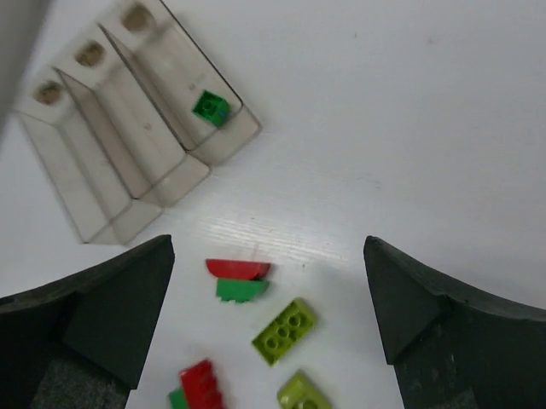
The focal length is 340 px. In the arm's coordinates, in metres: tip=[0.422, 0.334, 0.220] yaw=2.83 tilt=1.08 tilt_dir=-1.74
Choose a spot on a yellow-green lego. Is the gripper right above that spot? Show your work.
Yellow-green lego: at (294, 321)
Spot straight below the gripper: (330, 258)
Error right in the picture ≈ -0.035 m
Error up in the picture ≈ -0.062 m
Picture right, in the arm's axes = (cos(yaw), sin(yaw)) = (cos(2.83), sin(2.83)) = (-0.952, 0.307)
Picture up, in the arm's axes = (-sin(yaw), cos(yaw)) = (-0.307, -0.952)
Move = error right × picture right + error up × picture up = -0.035 × (-0.952, 0.307) + (-0.062) × (-0.307, -0.952) = (0.052, 0.048) m
Target = tip + move = (0.422, 0.334) + (0.052, 0.048) = (0.474, 0.382) m
Length of the move = √(0.052² + 0.048²) = 0.071 m
Lined up (within 0.02 m)? 0.071 ≥ 0.02, so no
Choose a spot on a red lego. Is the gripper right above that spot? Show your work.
Red lego: at (198, 379)
Spot straight below the gripper: (330, 258)
Error right in the picture ≈ -0.132 m
Error up in the picture ≈ -0.120 m
Picture right, in the arm's axes = (cos(yaw), sin(yaw)) = (cos(2.83), sin(2.83)) = (-0.952, 0.307)
Picture up, in the arm's axes = (-sin(yaw), cos(yaw)) = (-0.307, -0.952)
Move = error right × picture right + error up × picture up = -0.132 × (-0.952, 0.307) + (-0.120) × (-0.307, -0.952) = (0.163, 0.074) m
Target = tip + move = (0.422, 0.334) + (0.163, 0.074) = (0.585, 0.408) m
Length of the move = √(0.163² + 0.074²) = 0.179 m
Lined up (within 0.02 m)? 0.179 ≥ 0.02, so no
